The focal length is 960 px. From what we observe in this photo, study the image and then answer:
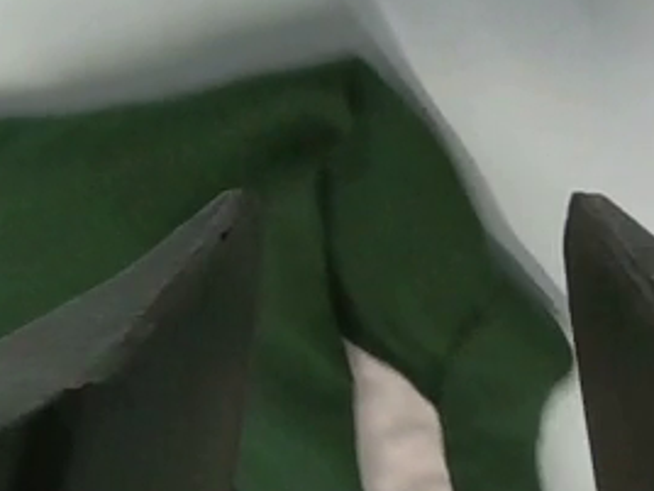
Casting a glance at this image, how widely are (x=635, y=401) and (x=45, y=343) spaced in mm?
64

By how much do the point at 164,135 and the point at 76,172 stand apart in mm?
25

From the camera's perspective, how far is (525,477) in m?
0.237

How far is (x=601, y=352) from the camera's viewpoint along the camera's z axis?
0.404ft

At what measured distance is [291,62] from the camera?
0.665 feet

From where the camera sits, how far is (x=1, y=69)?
0.226 meters

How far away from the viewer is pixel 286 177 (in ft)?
0.683

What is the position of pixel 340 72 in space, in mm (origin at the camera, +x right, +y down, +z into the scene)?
(3, -35, 196)

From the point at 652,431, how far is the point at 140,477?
5.3cm

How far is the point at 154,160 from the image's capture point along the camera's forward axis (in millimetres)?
214

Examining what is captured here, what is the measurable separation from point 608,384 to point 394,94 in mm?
92

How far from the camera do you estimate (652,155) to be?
186 millimetres

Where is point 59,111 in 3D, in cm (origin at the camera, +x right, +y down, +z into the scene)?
(-6.3, -3.1, 22.7)

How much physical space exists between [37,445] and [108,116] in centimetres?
15.8

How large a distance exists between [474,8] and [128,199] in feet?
0.294

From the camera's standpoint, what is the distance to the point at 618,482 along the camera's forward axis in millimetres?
115

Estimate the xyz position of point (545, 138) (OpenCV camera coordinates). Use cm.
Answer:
(4.5, -2.2, 19.1)

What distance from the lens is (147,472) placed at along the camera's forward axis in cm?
9.2
